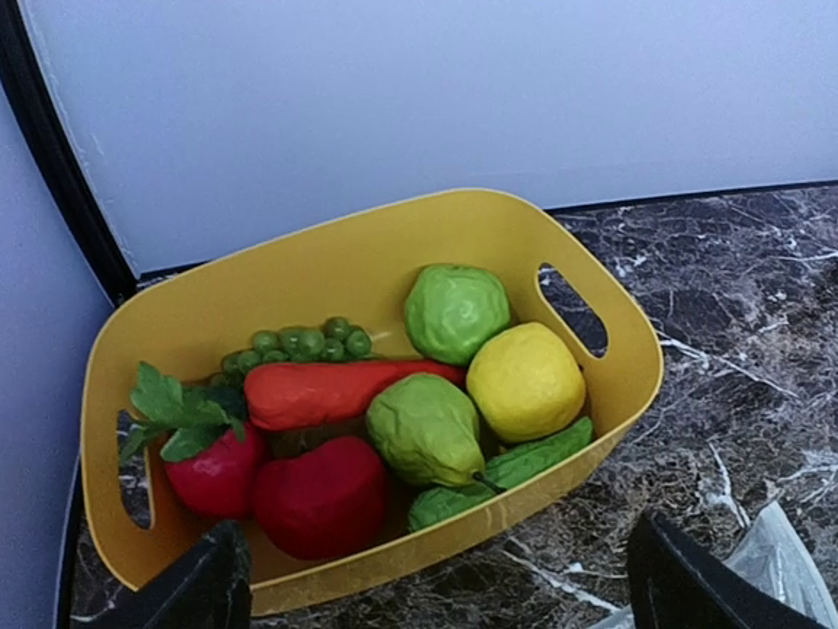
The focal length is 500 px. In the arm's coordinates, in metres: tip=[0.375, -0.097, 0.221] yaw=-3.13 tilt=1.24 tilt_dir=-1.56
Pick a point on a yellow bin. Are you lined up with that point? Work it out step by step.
Yellow bin: at (352, 266)
Where the gripper would land, going straight down: below the picture
Error right in the picture ≈ -0.060 m
Error up in the picture ≈ 0.237 m
Picture right, in the arm's axes = (cos(yaw), sin(yaw)) = (cos(-3.13), sin(-3.13)) = (-1.000, -0.012)
Picture up, in the arm's axes = (-sin(yaw), cos(yaw)) = (0.012, -1.000)
Move = error right × picture right + error up × picture up = -0.060 × (-1.000, -0.012) + 0.237 × (0.012, -1.000) = (0.063, -0.236) m
Target = tip + move = (0.375, -0.097) + (0.063, -0.236) = (0.438, -0.333) m
Length of the move = √(0.063² + (-0.236)²) = 0.244 m
Lined up (within 0.02 m)? 0.244 ≥ 0.02, so no
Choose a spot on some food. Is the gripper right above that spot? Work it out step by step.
Food: at (526, 387)
Where the gripper would land, going straight down: below the picture
Error right in the picture ≈ 0.052 m
Error up in the picture ≈ 0.138 m
Picture right, in the arm's axes = (cos(yaw), sin(yaw)) = (cos(-3.13), sin(-3.13)) = (-1.000, -0.012)
Picture up, in the arm's axes = (-sin(yaw), cos(yaw)) = (0.012, -1.000)
Move = error right × picture right + error up × picture up = 0.052 × (-1.000, -0.012) + 0.138 × (0.012, -1.000) = (-0.050, -0.139) m
Target = tip + move = (0.375, -0.097) + (-0.050, -0.139) = (0.325, -0.236) m
Length of the move = √((-0.050)² + (-0.139)²) = 0.148 m
Lined up (within 0.02 m)? 0.148 ≥ 0.02, so no
